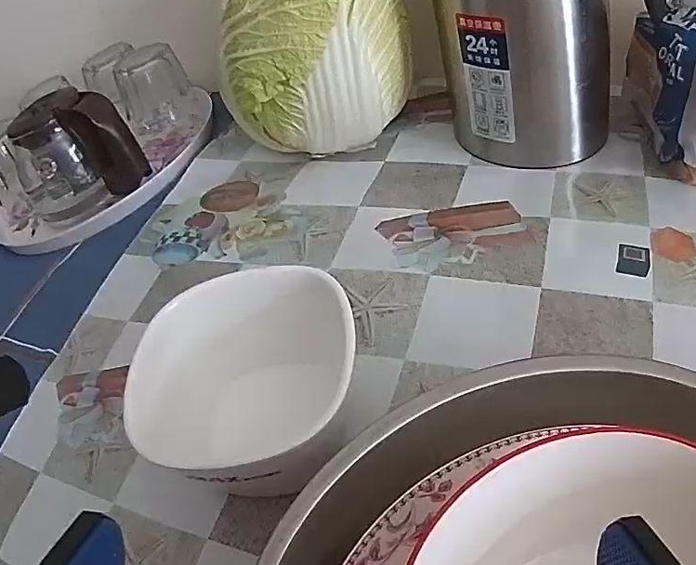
[INFO] the spot at (110, 406) depth: 13 inches.
[INFO] the spot at (341, 345) depth: 10 inches.
[INFO] the spot at (667, 349) depth: 11 inches.
[INFO] the spot at (419, 548) depth: 5 inches.
